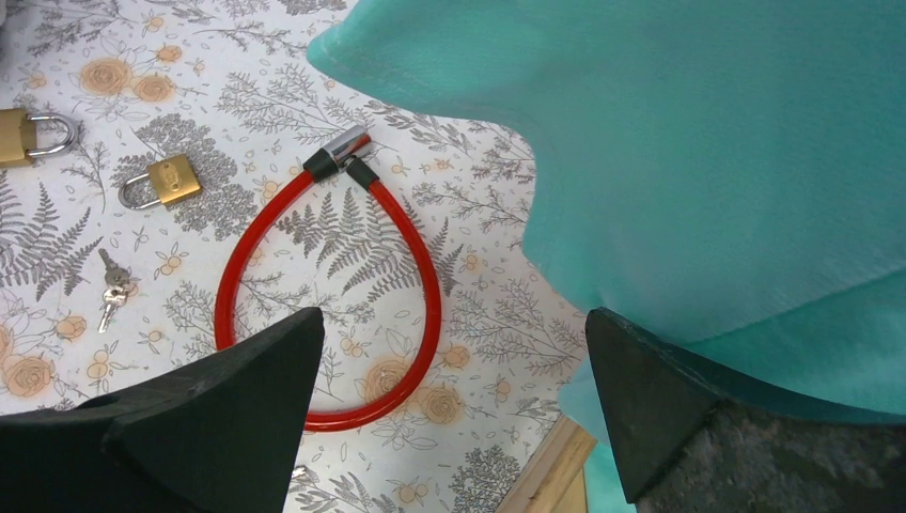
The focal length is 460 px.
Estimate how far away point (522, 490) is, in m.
0.323
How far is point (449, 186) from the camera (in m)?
0.418
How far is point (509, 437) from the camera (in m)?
0.358
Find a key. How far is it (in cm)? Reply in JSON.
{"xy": [114, 294], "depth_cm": 34.5}
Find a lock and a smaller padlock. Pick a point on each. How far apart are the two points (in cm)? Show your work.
Lock: pixel (24, 130), depth ≈ 36.0 cm
Smaller padlock: pixel (171, 175), depth ≈ 36.9 cm
Offset across the image ≈ 11.5 cm
Depth offset = 36.9 - 36.0 = 0.9 cm
Total distance = sqrt(offset across the image^2 + depth offset^2) = sqrt(11.5^2 + 0.9^2) = 11.5 cm
